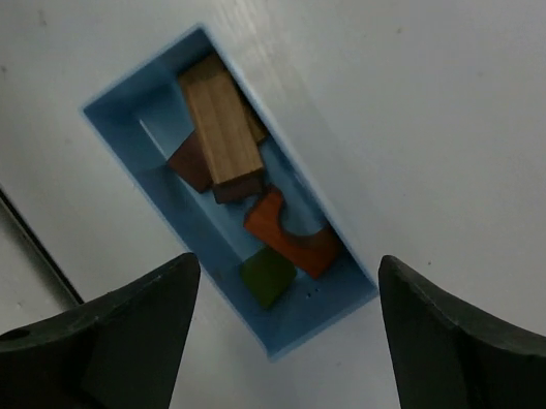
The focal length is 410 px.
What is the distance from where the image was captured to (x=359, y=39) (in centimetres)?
25.8

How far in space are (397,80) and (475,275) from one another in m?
0.156

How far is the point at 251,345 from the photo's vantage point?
0.303 m

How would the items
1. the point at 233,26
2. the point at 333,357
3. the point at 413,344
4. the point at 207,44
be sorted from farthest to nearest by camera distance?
the point at 333,357 → the point at 233,26 → the point at 207,44 → the point at 413,344

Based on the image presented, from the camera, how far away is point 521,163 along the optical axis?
0.907 ft

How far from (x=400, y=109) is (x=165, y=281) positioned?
20.8 centimetres

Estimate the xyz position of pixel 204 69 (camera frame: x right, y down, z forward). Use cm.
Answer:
(-3.8, -7.5, 22.9)

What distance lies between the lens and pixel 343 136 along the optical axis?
27.1cm

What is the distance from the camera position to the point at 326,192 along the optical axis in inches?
10.98

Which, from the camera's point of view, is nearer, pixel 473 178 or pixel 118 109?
pixel 118 109

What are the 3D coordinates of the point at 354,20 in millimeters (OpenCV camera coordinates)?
(52, -117, 255)

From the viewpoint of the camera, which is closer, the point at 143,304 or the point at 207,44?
the point at 143,304

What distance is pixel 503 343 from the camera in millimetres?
67

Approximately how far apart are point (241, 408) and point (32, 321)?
0.163 meters

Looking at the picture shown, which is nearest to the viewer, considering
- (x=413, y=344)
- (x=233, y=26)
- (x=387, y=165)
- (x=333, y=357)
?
(x=413, y=344)

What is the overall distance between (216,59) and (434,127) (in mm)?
150

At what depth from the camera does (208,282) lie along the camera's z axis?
0.957ft

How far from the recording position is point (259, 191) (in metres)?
0.245

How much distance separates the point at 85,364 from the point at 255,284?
196mm

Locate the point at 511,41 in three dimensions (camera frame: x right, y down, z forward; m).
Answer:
(0.158, -0.108, 0.258)

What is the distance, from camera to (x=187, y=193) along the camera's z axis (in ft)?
0.898

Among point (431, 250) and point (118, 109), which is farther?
point (431, 250)

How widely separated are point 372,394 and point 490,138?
0.215 meters
